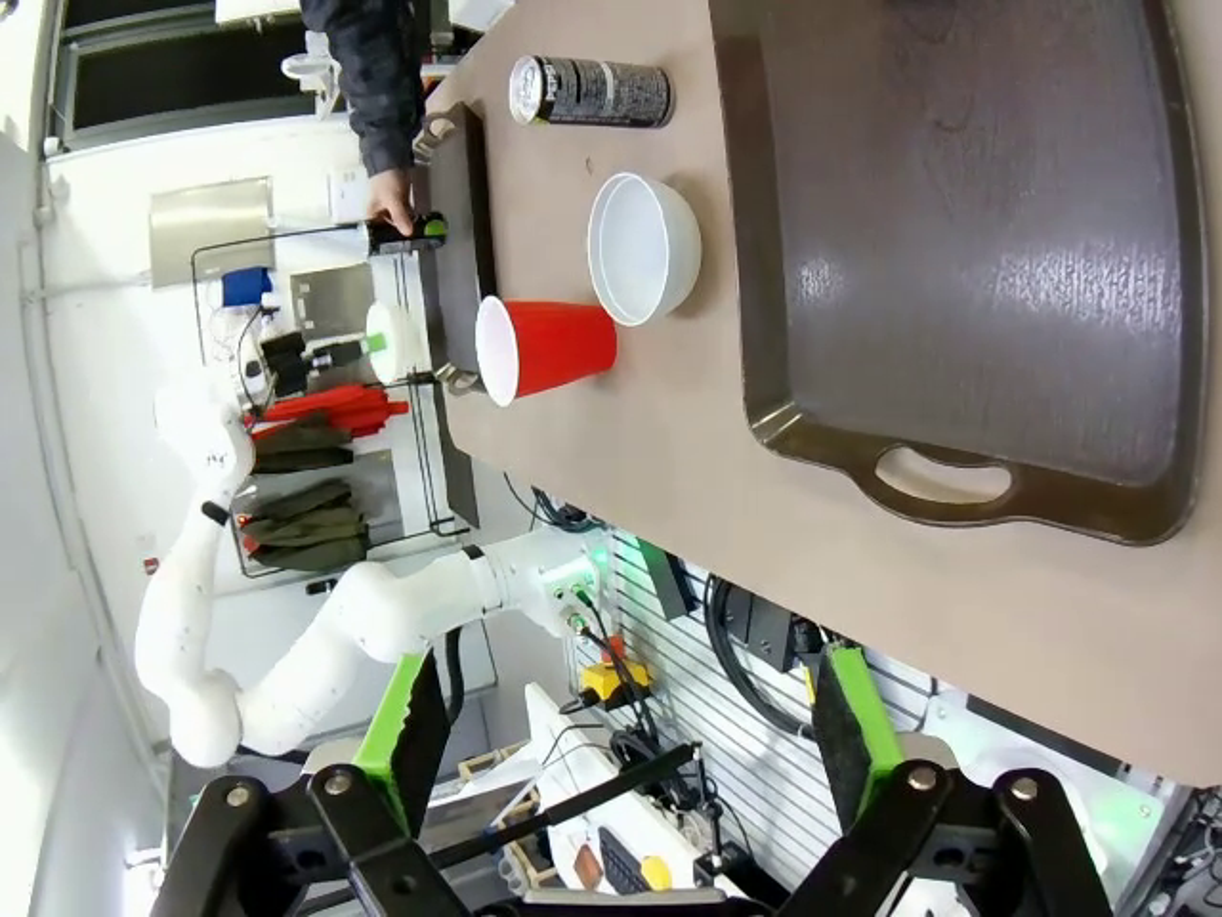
To place the tray at pixel [965, 176] at the red cup at pixel [537, 348], the robot would have to move it horizontally to the left in the image.
In this picture, the bowl at pixel [646, 249] is positioned, with respect to the tray at pixel [965, 176], to the left.
In terms of distance from the viewer, the tray at pixel [965, 176] is, compared with the bowl at pixel [646, 249], closer.
Distance to the camera of the red cup at pixel [537, 348], compared with the tray at pixel [965, 176]: farther.
In image terms, the vertical direction the tray at pixel [965, 176] must move to reach the red cup at pixel [537, 348] is down.
